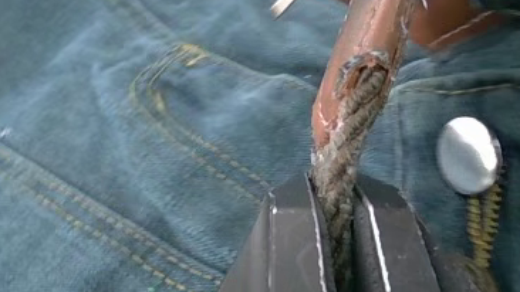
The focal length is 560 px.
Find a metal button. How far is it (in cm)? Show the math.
Location: (468, 143)
Endpoints: (436, 155), (500, 155)
Size in the image = 500 - 436 = 64 px
Physical size: about 1.5 cm
Depth = focal length * physical size / size in the image = 560 * 1.5 / 64 = 13.1 cm
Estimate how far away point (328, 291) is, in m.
0.064
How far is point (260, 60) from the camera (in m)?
0.206
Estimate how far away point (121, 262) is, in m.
0.161
